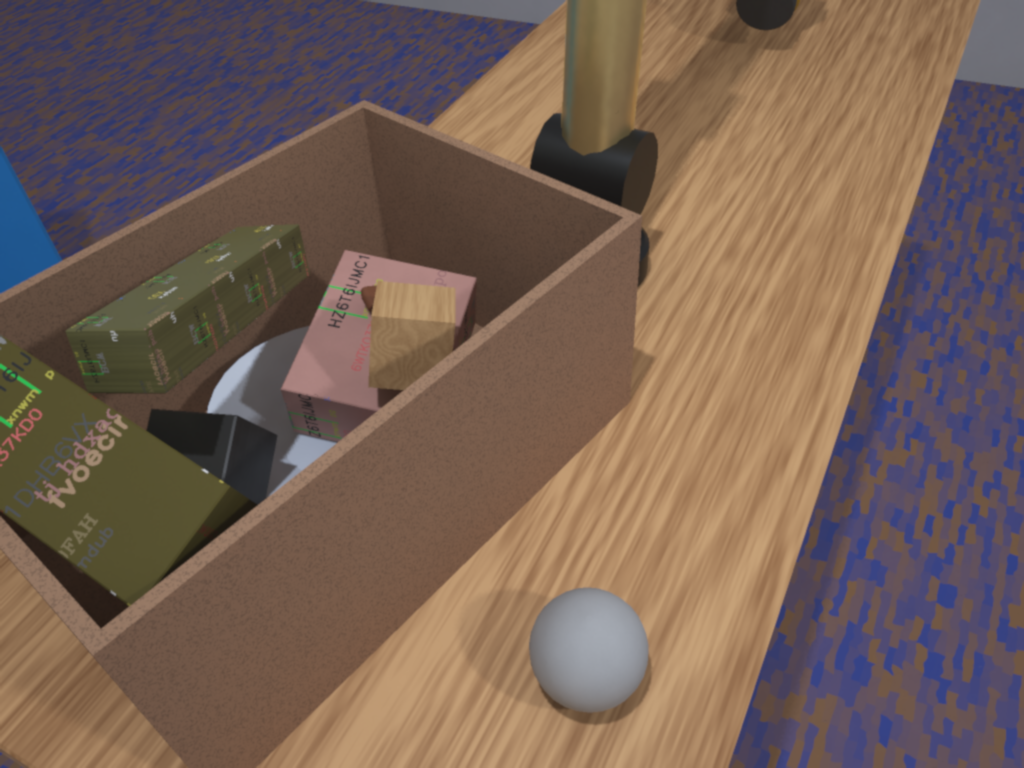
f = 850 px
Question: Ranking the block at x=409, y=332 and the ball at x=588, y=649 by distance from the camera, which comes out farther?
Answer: the block

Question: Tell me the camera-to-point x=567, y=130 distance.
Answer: 26.0in

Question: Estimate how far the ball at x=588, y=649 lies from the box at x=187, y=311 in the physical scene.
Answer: 10.9in

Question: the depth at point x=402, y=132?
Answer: 25.1in

